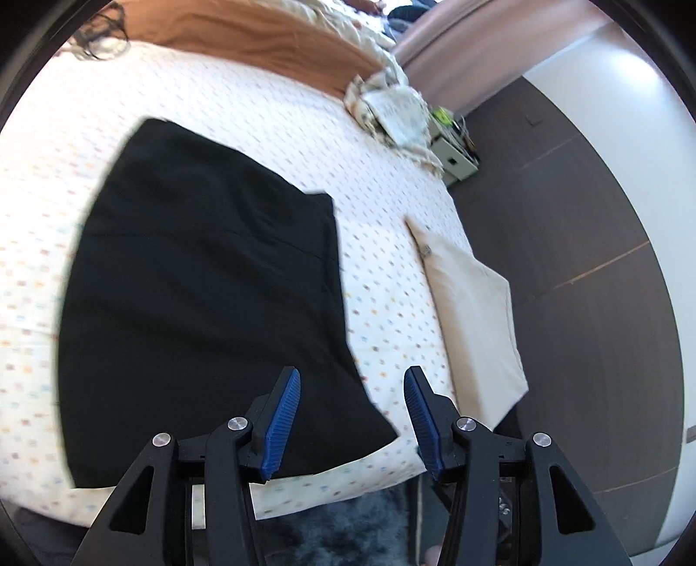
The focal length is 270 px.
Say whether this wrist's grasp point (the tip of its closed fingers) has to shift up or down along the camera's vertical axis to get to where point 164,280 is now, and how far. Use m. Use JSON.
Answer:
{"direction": "up", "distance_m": 0.055}

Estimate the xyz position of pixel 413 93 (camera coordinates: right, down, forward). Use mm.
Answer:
(226, -733, 712)

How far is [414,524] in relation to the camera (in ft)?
2.300

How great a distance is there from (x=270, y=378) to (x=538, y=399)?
147.5cm

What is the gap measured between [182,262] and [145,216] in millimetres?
77

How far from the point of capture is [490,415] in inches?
15.59

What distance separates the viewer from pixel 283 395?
3.84 inches

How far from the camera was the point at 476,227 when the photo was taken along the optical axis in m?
1.525

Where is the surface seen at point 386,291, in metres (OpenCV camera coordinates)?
(0.055, -0.017, 0.406)

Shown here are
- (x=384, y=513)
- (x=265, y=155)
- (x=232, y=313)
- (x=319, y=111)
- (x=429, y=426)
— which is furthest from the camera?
(x=384, y=513)

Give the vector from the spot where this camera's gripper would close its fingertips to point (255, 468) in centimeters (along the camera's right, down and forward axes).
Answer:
(-2.7, 1.3, -6.7)

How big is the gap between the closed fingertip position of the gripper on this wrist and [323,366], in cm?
15.1

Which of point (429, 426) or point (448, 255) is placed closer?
point (429, 426)

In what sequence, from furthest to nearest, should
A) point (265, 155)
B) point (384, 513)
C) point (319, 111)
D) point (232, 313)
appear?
point (384, 513), point (319, 111), point (265, 155), point (232, 313)

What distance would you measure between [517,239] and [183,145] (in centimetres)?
159.1

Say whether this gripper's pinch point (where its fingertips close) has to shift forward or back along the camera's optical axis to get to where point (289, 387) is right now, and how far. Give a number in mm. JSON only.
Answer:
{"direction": "back", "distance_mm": 26}

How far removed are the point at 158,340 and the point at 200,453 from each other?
16.7 centimetres

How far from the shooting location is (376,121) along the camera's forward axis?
0.589 m

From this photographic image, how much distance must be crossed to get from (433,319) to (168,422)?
41.9 cm

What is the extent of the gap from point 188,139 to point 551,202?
1.637 meters

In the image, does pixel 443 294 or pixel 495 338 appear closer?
pixel 443 294

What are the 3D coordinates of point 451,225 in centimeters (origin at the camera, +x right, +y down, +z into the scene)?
(28.1, -21.2, 68.1)

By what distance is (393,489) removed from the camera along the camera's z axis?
760 mm

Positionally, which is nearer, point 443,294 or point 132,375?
point 132,375

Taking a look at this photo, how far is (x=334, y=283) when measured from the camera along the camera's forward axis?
1.081 ft

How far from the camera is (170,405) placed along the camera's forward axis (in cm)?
17.4

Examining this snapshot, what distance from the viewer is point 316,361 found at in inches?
10.85
